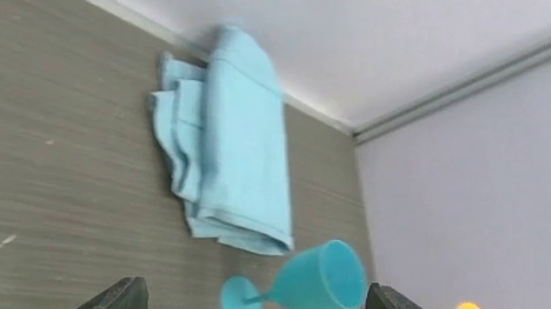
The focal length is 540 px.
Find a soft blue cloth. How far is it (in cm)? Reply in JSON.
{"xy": [217, 116], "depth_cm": 70.6}
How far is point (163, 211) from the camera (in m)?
0.66
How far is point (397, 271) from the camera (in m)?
1.04
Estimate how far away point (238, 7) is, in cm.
76.3
